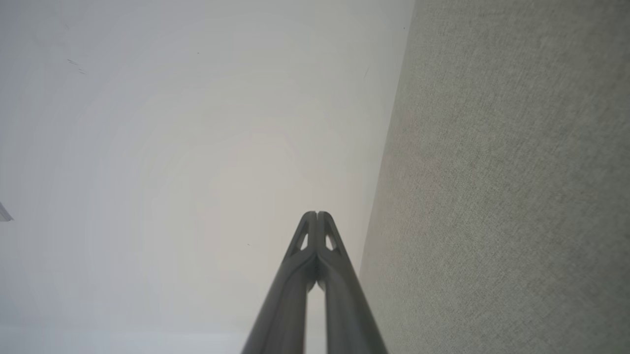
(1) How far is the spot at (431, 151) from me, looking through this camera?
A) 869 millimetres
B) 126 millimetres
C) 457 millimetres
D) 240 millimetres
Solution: D
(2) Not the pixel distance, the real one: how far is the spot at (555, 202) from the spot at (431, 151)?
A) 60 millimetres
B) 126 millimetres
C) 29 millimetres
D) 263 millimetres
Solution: B
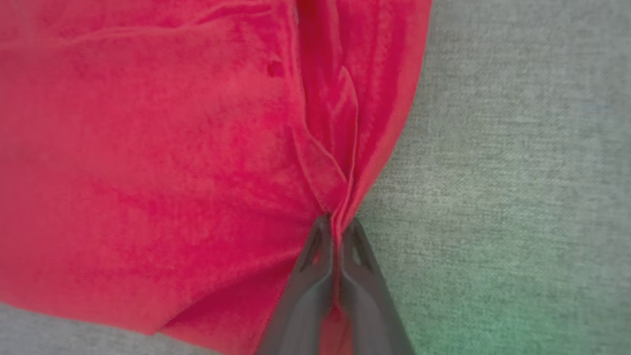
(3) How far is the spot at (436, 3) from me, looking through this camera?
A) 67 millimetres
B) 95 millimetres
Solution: B
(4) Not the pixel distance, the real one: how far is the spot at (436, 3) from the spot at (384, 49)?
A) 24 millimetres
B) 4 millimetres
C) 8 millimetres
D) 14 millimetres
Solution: A
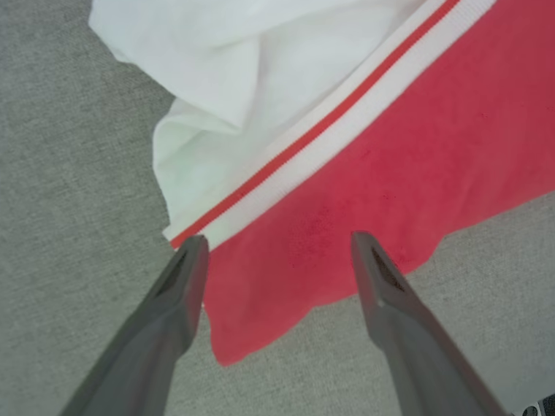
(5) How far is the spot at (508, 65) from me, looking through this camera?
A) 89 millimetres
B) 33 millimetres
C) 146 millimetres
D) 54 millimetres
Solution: C
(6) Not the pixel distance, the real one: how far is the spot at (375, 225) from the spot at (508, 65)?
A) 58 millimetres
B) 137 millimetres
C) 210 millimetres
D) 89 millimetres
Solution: D
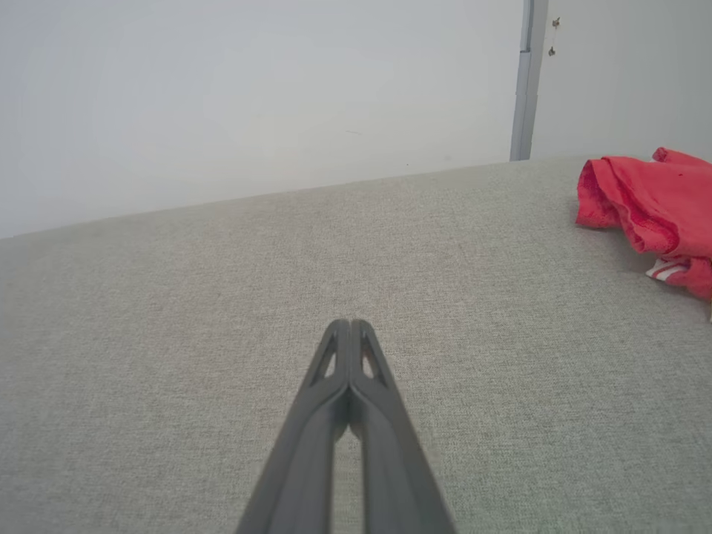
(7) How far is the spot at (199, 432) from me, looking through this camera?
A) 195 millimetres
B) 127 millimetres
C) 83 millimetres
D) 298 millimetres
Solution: A
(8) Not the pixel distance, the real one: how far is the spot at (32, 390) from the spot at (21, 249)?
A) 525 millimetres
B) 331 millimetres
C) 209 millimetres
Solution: B
